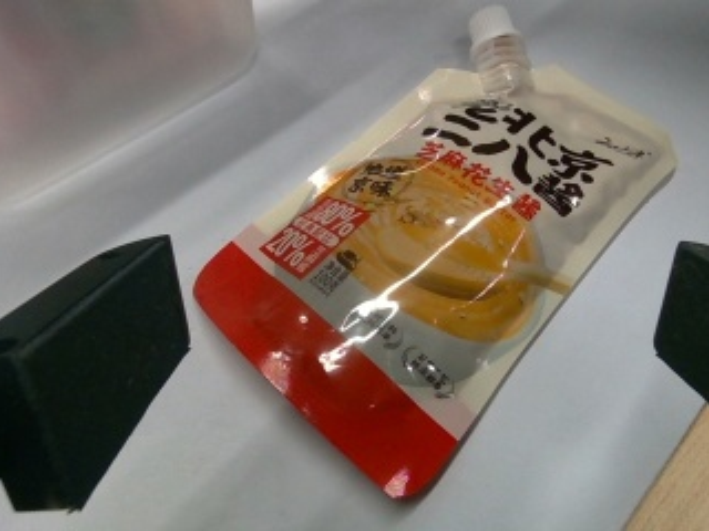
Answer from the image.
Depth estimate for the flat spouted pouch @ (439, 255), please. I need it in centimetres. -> 13.7 cm from the camera.
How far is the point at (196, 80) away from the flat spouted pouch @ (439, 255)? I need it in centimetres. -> Looks like 12.5 cm.
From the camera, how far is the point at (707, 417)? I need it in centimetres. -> That's 12.6 cm.
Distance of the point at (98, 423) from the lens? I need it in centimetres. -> It's roughly 7.0 cm from the lens.
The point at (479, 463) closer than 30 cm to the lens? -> Yes.
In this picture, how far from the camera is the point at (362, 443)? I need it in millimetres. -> 121 mm.
